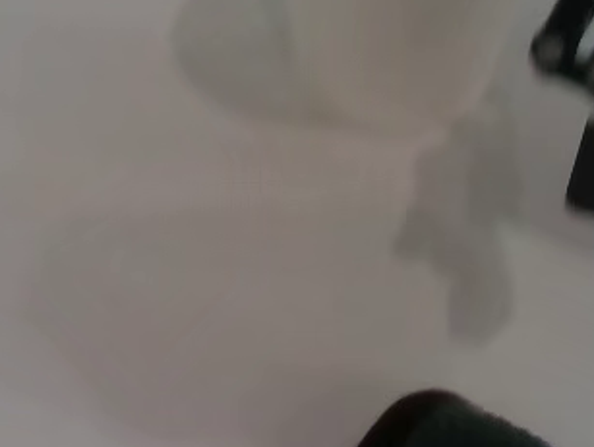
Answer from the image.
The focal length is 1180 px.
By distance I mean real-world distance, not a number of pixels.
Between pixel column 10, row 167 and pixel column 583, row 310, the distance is one hundred forty millimetres.
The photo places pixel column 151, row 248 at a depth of two hundred seventy-three millimetres.
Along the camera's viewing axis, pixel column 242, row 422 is two hundred forty-three millimetres out.
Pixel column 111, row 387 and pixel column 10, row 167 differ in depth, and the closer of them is pixel column 111, row 387.
